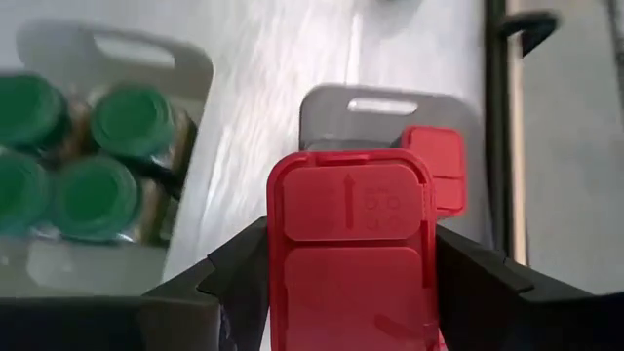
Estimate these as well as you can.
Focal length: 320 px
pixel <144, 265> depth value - 10.4 inches
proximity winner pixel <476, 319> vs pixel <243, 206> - pixel <476, 319>
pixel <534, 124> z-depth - 53.7 inches
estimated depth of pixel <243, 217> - 11.4 inches
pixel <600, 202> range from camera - 52.1 inches
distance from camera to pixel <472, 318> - 2.9 inches
